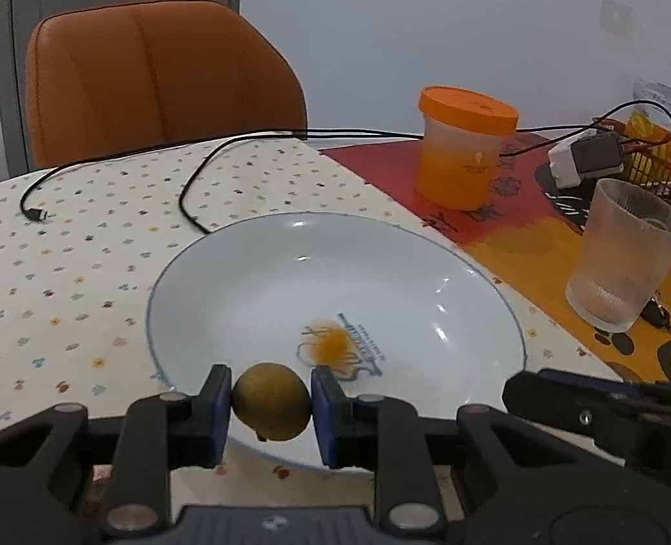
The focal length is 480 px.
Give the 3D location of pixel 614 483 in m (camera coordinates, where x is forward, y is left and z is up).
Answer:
(0.062, -0.045, -0.033)

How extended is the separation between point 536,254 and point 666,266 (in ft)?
0.463

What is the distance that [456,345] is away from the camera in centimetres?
28.8

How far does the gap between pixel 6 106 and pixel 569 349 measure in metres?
1.646

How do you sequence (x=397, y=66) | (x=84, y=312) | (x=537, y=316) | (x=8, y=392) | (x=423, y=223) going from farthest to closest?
(x=397, y=66) > (x=423, y=223) > (x=537, y=316) > (x=84, y=312) > (x=8, y=392)

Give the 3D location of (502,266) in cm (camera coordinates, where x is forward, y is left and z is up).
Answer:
(40.3, -14.7, 0.5)

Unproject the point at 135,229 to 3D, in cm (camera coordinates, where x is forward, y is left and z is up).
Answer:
(36.0, 15.9, 3.4)

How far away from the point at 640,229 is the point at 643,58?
54.3 centimetres

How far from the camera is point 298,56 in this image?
1.399m

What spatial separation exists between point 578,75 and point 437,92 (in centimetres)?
46.9

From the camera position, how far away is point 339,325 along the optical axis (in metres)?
0.299

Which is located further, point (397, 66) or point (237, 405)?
point (397, 66)

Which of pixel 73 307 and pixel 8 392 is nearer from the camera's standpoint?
pixel 8 392

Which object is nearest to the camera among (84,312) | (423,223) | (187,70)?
(84,312)

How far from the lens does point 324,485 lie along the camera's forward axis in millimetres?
211

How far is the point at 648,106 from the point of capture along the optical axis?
59.9 centimetres

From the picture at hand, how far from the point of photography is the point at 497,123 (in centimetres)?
41.9

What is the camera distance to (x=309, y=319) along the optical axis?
299 millimetres

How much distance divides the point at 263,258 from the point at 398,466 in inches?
9.72

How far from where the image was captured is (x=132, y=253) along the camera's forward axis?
33.4 cm

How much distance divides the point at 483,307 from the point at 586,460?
0.227 m

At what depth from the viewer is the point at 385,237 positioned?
0.337 metres

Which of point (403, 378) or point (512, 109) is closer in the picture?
point (403, 378)
